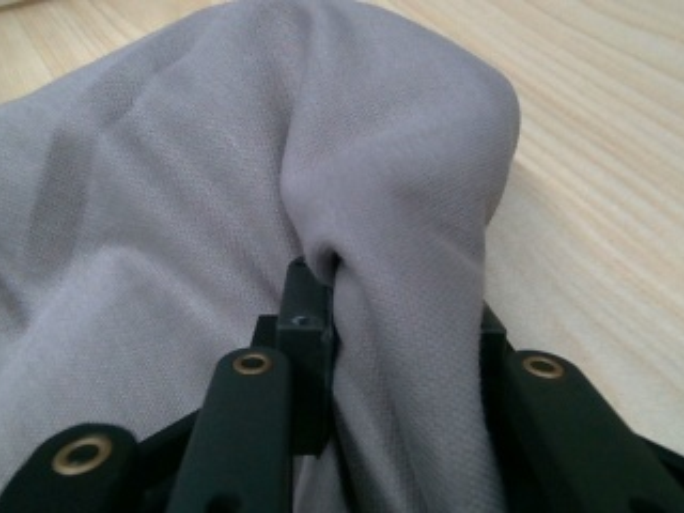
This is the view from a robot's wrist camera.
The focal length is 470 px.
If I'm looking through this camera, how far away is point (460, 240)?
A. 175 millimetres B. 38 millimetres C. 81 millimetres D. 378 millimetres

C.

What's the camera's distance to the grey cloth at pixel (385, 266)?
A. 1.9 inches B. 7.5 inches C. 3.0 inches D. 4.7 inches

C.

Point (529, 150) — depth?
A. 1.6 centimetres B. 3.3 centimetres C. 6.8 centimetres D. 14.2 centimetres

D.

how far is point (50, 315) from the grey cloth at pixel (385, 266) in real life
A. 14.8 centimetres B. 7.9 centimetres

B.

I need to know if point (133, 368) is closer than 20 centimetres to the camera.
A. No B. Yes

B.

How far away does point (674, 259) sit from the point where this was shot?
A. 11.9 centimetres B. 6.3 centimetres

A.

